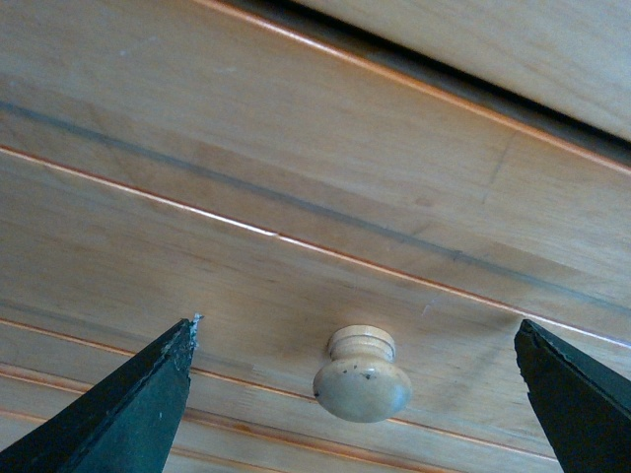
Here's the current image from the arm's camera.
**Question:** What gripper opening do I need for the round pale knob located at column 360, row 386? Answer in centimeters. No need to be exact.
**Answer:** About 2 cm, judging by the image.

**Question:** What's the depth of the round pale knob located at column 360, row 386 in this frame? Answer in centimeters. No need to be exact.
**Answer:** Roughly 10 cm.

